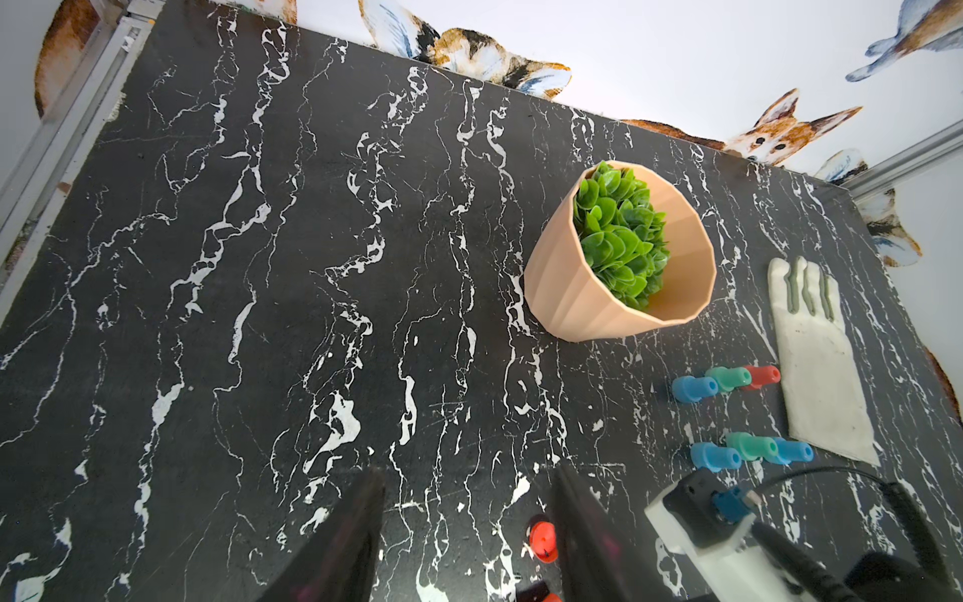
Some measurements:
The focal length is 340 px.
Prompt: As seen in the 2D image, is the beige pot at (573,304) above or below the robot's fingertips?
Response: Above

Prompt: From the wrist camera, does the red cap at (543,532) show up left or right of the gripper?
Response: right

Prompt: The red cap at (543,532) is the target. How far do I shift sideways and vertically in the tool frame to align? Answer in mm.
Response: right 60 / down 204

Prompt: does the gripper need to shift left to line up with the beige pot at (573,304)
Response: No

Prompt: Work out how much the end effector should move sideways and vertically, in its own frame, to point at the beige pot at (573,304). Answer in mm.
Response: right 82 / down 41

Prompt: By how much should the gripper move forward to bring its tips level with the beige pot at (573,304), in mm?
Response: 175

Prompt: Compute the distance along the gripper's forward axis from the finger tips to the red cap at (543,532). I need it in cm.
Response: 10.4

